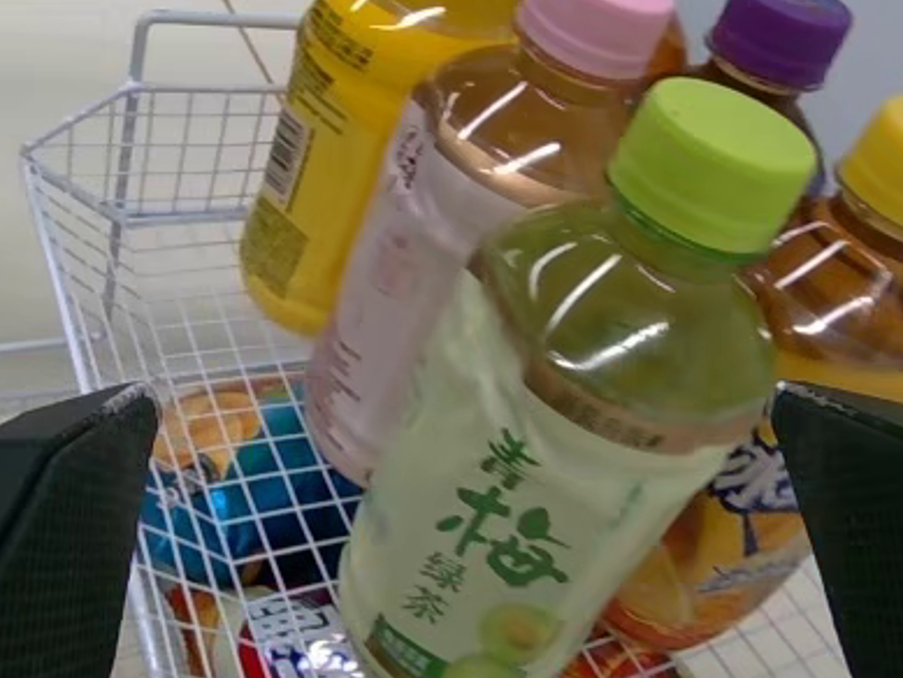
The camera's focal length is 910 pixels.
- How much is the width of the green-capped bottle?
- around 5.7 centimeters
